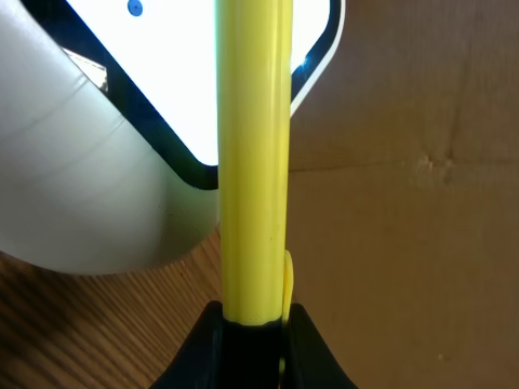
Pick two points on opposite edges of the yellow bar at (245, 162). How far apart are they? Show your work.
Real size ≈ 1.2 cm
Edges: (220, 162), (287, 162)
Apparent size = 287 - 220 = 67 px
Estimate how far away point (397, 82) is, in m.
0.172
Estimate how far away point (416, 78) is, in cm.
16.8
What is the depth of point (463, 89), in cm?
16.3
